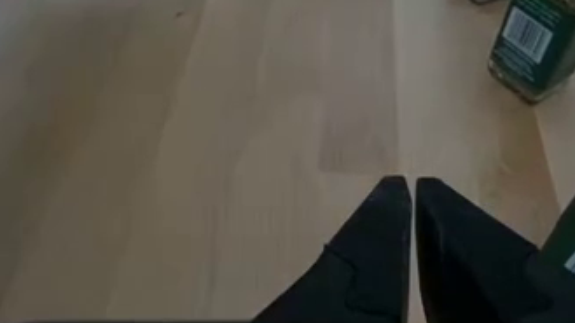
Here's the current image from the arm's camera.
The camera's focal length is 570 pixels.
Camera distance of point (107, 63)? 13.8 in.
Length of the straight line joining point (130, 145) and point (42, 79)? Somewhere around 3.0 in.
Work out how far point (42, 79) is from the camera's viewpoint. Estimated at 13.5 in.
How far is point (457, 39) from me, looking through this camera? 14.5 in, roughly.
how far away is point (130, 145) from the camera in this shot Depth: 12.4 in.
